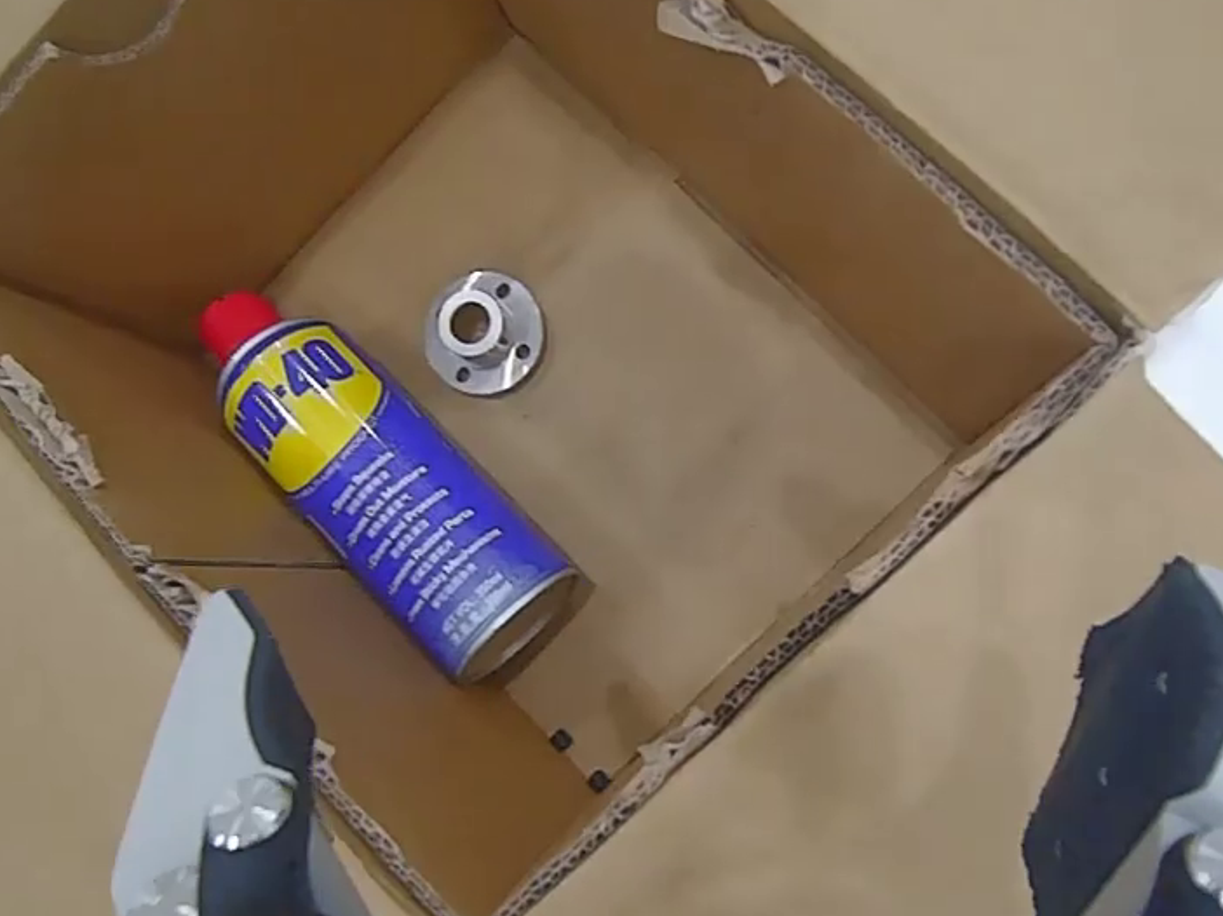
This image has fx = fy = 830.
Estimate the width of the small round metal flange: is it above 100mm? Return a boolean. False
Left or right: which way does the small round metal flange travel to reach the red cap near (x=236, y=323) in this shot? Left
